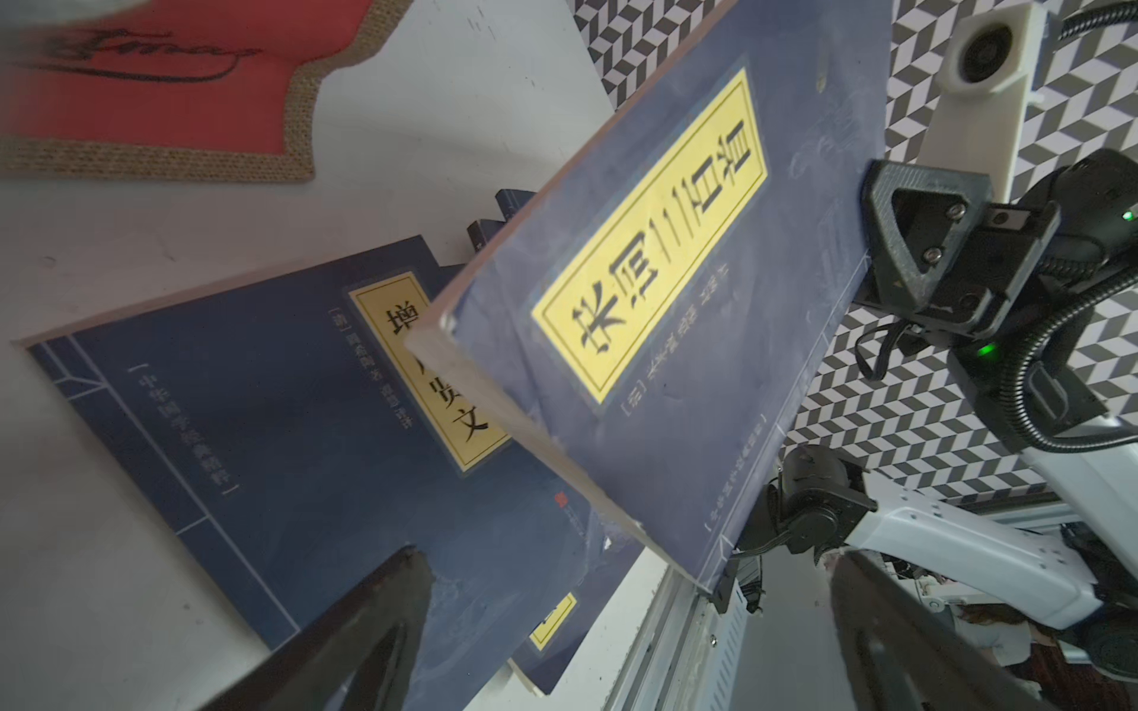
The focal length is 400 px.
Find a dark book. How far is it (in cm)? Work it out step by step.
Location: (302, 450)
Opposite edges: (225, 290), (515, 648)
Size in pixels = sqrt((515 - 225)^2 + (648 - 290)^2) = 461 px
Real size ≈ 18.6 cm
Depth = focal length * real size / size in pixels = 400 * 18.6 / 461 = 16.1 cm
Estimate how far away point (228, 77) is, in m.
0.15
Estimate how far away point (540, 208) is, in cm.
7.6
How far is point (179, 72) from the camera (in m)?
0.14
